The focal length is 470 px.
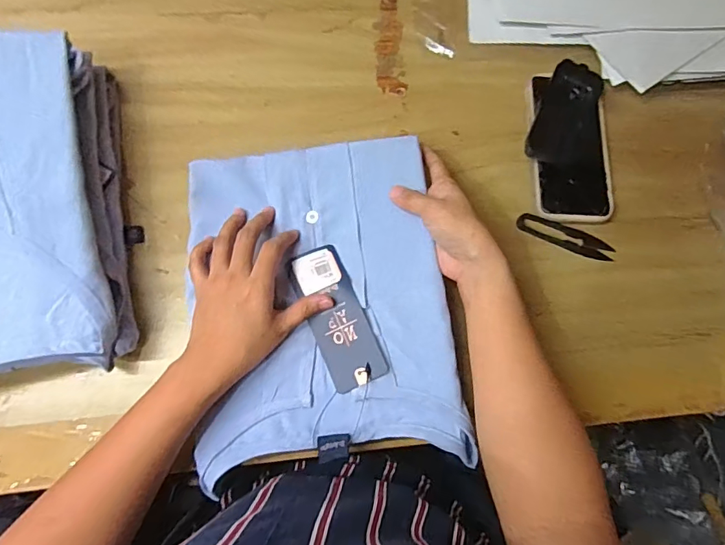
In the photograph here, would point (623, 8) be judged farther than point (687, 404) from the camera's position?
Yes

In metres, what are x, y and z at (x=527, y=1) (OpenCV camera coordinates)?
(0.181, -0.296, 0.505)

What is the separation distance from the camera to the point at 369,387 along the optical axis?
381 mm

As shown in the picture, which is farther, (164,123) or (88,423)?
(164,123)

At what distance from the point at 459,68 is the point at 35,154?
390 mm

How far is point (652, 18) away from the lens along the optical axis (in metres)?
0.491

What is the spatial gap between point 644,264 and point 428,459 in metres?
0.291

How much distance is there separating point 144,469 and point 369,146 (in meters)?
0.305

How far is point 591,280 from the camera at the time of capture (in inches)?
17.37

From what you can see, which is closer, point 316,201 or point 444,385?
point 444,385

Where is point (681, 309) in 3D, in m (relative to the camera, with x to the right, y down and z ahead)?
(0.310, 0.036, 0.441)

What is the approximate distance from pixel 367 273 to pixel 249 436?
16.0 cm

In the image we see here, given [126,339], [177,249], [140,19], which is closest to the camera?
[126,339]

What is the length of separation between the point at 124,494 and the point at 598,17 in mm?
617

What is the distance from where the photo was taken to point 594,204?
0.456 metres

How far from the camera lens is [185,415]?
1.141 feet

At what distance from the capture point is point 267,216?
0.416 m

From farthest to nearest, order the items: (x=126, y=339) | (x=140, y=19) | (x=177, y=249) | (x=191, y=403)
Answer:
(x=140, y=19) > (x=177, y=249) > (x=126, y=339) > (x=191, y=403)

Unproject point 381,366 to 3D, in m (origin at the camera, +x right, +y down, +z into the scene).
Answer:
(0.016, 0.076, 0.386)

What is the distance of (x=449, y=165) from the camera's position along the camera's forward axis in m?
0.466

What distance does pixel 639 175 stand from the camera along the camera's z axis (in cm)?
47.8

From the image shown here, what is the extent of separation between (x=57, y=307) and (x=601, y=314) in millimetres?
454

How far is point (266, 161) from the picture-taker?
1.413ft
